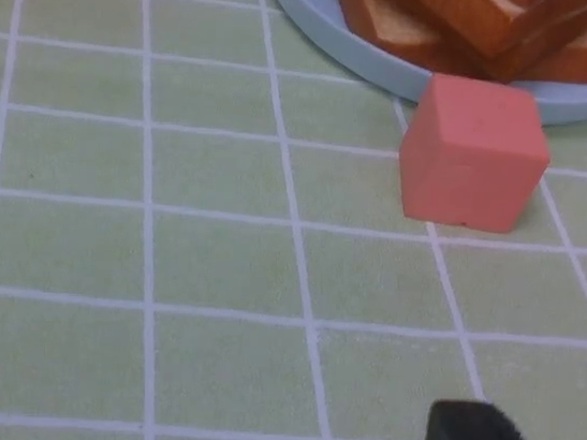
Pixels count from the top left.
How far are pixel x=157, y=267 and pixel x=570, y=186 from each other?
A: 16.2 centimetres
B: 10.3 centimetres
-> A
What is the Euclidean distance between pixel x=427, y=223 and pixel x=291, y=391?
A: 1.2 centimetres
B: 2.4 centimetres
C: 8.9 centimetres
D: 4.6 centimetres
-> C
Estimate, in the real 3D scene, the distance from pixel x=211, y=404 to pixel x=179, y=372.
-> 1.2 centimetres
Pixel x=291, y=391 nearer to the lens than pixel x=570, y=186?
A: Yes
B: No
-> A
